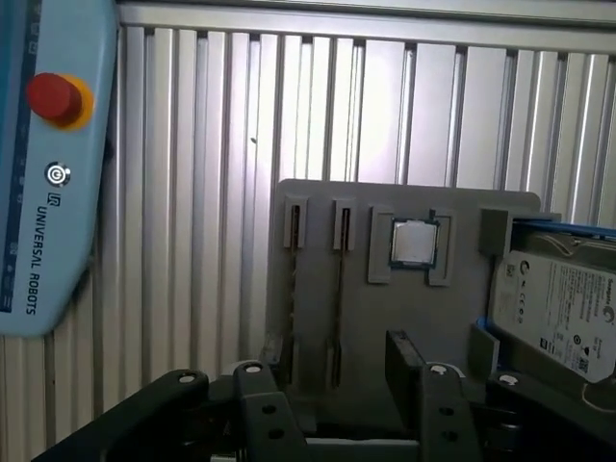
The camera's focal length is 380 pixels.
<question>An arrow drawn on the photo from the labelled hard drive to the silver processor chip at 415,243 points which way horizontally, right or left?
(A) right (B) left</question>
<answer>B</answer>
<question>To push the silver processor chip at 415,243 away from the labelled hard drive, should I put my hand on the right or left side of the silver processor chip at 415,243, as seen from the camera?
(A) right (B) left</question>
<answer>A</answer>
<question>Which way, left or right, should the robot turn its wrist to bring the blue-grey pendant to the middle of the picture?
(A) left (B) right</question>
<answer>A</answer>
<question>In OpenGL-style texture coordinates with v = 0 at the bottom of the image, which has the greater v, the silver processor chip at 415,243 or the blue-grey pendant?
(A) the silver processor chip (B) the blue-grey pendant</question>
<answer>B</answer>
